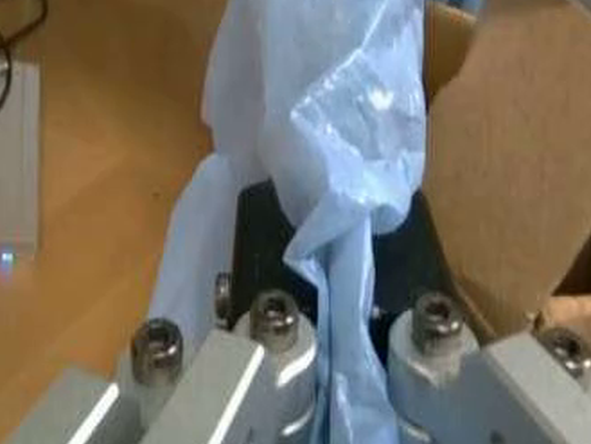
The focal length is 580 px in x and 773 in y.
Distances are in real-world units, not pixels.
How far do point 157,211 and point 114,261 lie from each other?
112 millimetres

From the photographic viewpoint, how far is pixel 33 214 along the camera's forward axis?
34.31 inches

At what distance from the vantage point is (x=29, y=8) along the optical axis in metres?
1.05

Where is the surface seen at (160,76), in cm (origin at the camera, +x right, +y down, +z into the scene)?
(-27.4, -22.1, 115.5)

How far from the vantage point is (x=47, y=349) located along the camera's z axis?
0.86 meters

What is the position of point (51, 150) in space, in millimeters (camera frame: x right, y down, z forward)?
(-420, -93, 975)

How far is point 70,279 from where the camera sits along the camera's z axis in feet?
2.99

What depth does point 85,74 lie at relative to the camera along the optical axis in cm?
106.5

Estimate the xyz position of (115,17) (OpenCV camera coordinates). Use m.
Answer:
(-0.368, -0.314, 1.155)

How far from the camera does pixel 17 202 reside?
0.87 m

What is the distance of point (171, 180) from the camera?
1.07 meters

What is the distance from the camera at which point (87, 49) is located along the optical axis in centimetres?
108.8

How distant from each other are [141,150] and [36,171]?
0.689 ft

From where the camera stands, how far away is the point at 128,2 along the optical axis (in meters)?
1.19
